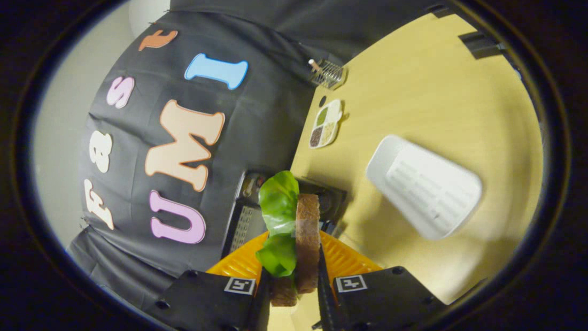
Q1. Compute the depth of the spot at column 419, row 160 in camera coordinates. Measure in cm.
A1. 18.0

Q2. How far is the white tray at column 424, row 185 located from the spot at column 263, row 66, in cm?
A2. 79.2

Q3. Ranking the white tray at column 424, row 185 and the small divided dish at column 326, row 123 by distance from the camera, which comes out farther?
A3. small divided dish

Q4. Which of the spot at column 376, row 103 and the spot at column 285, row 129 is the camera farther from?
A4. spot at column 285, row 129

Q5. I'd like to know how much farther the dark toaster oven at column 248, row 214 is than the sandwich at column 306, row 241 from where the camera is. Measure in cm.
A5. 14.3

Q6. At what distance from the camera does the desk at column 430, row 86 appear, in cm?
A6. 17.6

Q7. Give the depth of the spot at column 159, row 224 relative to the camera. Measure in cm.
A7. 61.7

Q8. Which is at less depth: the spot at column 423, row 103 or the spot at column 263, row 66?
A8. spot at column 423, row 103

